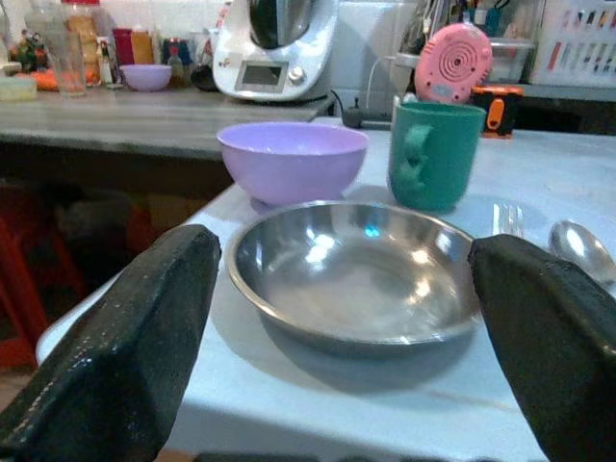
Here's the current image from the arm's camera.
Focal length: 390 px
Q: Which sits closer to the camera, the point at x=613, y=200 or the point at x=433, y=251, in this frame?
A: point at x=433, y=251
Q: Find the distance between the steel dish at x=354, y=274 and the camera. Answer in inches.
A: 10.4
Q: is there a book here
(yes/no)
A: no
